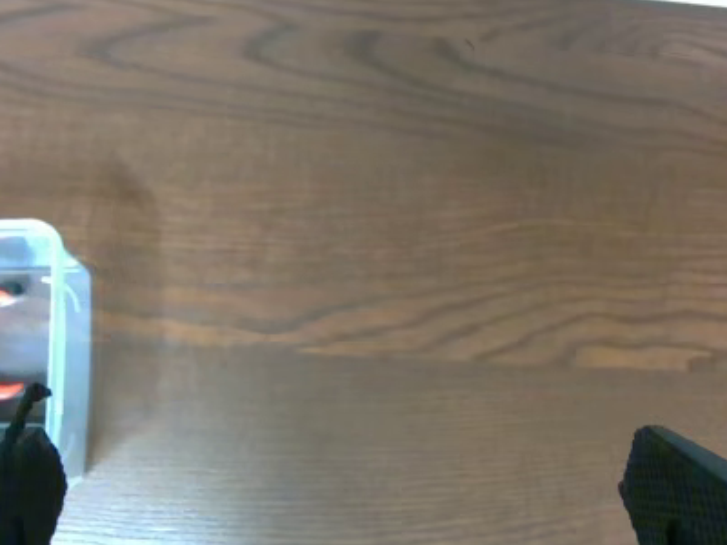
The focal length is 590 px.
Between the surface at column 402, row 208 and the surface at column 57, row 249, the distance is 27 centimeters.
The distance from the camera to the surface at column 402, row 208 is 50 centimeters.
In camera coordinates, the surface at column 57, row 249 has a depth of 36 centimeters.
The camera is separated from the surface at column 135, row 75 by 49 centimeters.
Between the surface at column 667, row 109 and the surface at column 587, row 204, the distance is 13 centimeters.
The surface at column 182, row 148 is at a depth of 48 centimeters.
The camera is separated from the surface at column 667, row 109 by 55 centimeters.
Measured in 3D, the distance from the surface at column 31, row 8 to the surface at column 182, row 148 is 19 centimeters.
